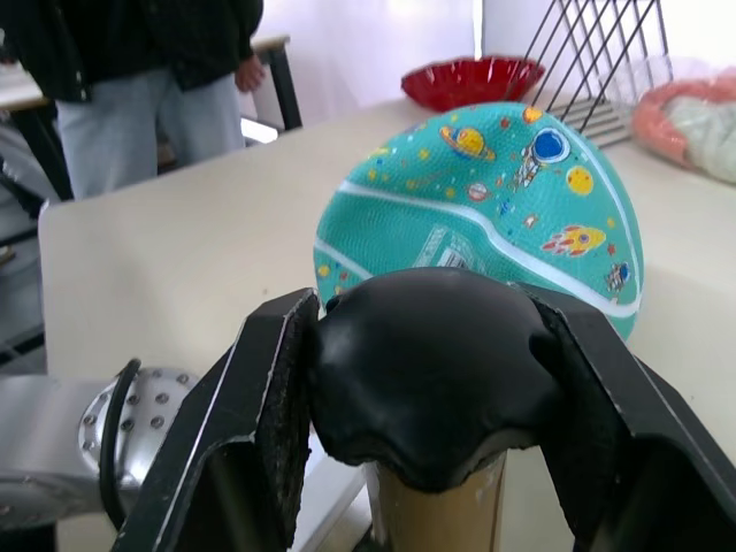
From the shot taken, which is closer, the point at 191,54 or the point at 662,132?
the point at 662,132

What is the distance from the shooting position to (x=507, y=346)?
0.216 ft

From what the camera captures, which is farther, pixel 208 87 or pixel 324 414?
pixel 208 87

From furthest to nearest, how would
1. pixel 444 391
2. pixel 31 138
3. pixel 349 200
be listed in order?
pixel 31 138 > pixel 349 200 > pixel 444 391

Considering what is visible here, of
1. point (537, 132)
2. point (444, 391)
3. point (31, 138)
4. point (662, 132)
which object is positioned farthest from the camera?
point (31, 138)

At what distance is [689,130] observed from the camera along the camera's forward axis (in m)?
0.440

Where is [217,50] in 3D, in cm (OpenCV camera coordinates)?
(-31.7, -45.8, 92.6)

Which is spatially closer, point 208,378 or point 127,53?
point 208,378

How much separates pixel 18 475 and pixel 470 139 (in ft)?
0.749

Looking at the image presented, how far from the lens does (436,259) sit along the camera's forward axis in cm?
23.2

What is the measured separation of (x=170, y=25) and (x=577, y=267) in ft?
3.125

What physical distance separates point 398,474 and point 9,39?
1.130 meters

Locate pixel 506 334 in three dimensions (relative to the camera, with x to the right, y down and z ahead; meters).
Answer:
(0.020, 0.010, 0.067)

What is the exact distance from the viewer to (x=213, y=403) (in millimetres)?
63

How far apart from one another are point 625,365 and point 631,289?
0.126 meters

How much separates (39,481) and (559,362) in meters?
0.198

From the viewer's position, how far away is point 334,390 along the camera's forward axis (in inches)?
2.61

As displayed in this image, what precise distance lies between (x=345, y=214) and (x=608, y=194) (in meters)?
0.124

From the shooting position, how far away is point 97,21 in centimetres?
82.8

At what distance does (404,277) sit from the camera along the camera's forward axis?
0.077m

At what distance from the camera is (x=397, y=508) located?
0.085 meters

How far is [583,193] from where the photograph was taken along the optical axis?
0.172m

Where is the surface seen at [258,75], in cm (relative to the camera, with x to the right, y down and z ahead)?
(-27.5, -47.9, 109.7)
